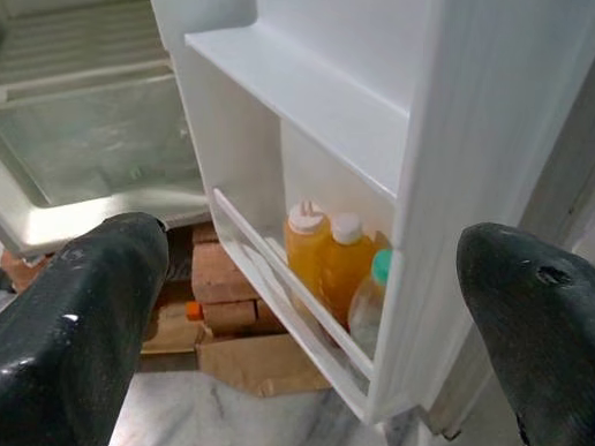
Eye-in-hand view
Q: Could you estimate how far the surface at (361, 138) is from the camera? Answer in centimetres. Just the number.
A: 32.9
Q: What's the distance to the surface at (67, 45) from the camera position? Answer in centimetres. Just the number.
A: 73.0
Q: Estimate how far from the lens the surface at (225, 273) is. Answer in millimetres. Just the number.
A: 798
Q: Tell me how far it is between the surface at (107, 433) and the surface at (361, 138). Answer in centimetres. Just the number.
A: 28.1
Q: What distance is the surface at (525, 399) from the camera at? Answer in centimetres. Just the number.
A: 8.0
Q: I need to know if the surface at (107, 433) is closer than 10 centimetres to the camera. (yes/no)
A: yes
